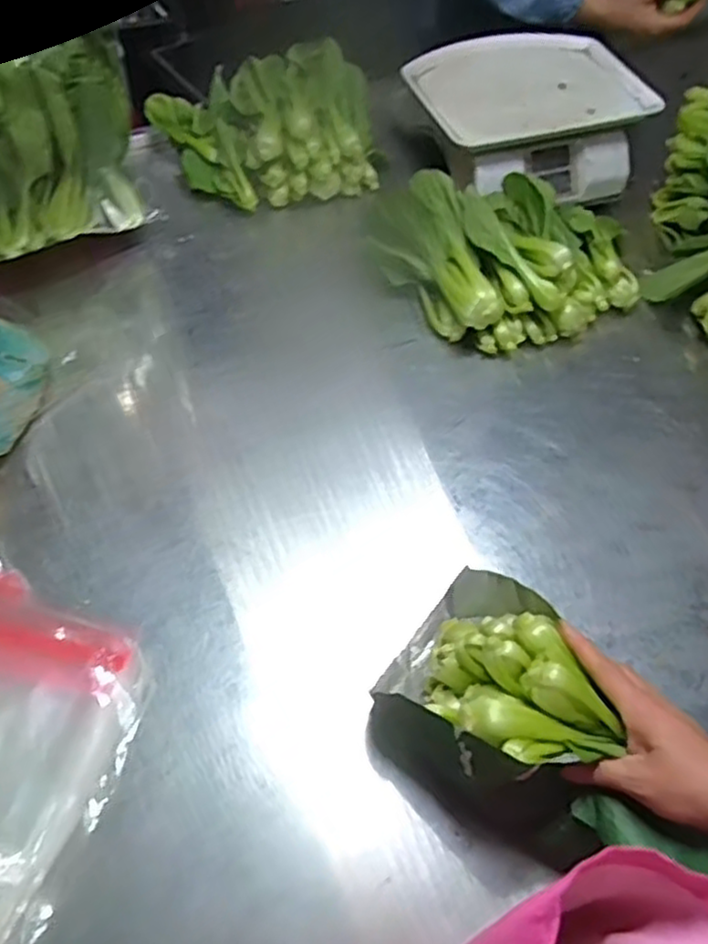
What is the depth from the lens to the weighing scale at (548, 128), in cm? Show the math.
Opposite edges: (401, 79), (665, 106)
Actual size across the view ≈ 35.5 cm
Apparent size = √((665 − 401)² + (106 − 79)²) = 265 px
Focal length ≈ 710 px
Depth = focal length × actual size / apparent size = 710 × 35.5 / 265 = 95.1 cm
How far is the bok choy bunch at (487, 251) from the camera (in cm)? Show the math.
Opposite edges: (379, 264), (625, 264)
Actual size across the view ≈ 29.3 cm
Apparent size = 625 − 379 = 246 px
Depth = focal length × actual size / apparent size = 710 × 29.3 / 246 = 84.6 cm
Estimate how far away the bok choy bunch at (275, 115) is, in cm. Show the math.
Opposite edges: (149, 124), (367, 83)
Actual size across the view ≈ 29.5 cm
Apparent size = √((367 − 149)² + (124 − 83)²) = 222 px
Depth = focal length × actual size / apparent size = 710 × 29.5 / 222 = 94.3 cm
